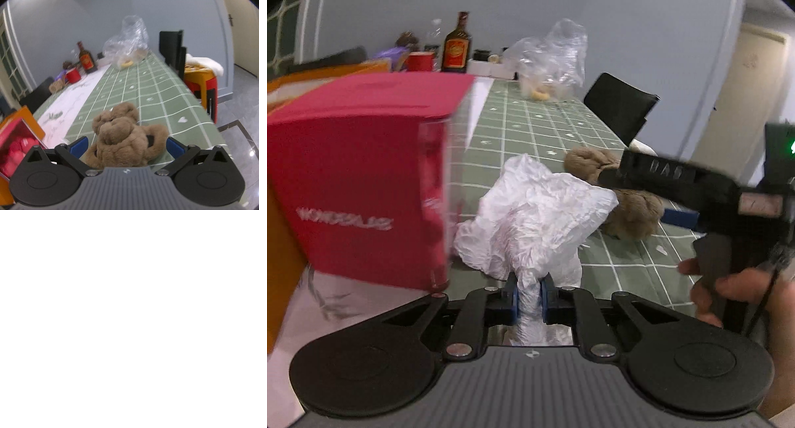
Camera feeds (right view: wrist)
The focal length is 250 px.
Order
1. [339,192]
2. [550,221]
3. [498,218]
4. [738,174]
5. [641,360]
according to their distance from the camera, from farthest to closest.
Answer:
[738,174], [498,218], [550,221], [339,192], [641,360]

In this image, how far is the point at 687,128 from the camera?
3.826 feet

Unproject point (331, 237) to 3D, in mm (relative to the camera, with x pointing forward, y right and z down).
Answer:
(115, -122, 9)

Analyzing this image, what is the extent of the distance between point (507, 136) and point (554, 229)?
274mm

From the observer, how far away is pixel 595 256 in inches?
8.39

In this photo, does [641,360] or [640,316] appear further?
[640,316]

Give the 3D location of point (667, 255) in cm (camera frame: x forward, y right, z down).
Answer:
(23.8, 14.7, 3.6)

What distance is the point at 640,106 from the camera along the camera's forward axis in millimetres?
537

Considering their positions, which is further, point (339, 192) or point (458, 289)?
point (458, 289)

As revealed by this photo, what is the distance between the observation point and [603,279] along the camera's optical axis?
195 millimetres

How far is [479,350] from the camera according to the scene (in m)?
0.061

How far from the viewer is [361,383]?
3.9cm

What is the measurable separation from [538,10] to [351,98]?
101.9 cm

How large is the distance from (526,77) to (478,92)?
13.7cm

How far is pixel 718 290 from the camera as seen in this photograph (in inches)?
5.01

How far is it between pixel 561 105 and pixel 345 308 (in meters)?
0.665

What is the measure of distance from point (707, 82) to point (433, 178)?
1549mm

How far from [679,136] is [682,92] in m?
0.279

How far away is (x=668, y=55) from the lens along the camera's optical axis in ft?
2.858

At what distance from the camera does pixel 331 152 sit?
81mm

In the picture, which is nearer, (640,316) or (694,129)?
(640,316)

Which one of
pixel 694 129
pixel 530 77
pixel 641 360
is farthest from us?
pixel 694 129

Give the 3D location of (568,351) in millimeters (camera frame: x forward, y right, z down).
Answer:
(60, 10, 35)
